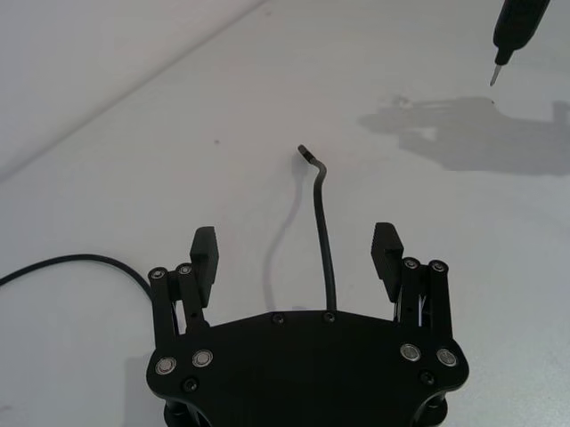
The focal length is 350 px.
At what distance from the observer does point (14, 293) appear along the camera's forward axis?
0.277 m

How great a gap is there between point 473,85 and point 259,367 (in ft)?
1.165

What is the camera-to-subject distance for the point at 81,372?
0.230 metres

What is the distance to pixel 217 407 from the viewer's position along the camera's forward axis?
0.086 m

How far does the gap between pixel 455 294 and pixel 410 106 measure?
0.637 feet

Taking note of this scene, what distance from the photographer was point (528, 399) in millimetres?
188

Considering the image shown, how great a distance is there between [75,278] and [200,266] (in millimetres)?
189

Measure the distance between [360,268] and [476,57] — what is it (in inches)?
11.10

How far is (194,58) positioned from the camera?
454mm

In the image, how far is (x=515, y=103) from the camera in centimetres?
31.6

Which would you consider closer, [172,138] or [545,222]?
[545,222]

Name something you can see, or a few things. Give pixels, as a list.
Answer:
- cable [322,241]

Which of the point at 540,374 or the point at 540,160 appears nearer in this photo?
the point at 540,374

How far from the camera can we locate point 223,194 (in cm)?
31.1

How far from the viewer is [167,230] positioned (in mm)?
295

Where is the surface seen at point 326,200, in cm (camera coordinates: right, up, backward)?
(3.4, 1.2, -28.7)

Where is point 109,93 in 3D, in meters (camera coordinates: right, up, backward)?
(-0.201, 0.140, -0.402)

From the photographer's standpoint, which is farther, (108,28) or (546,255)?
(108,28)
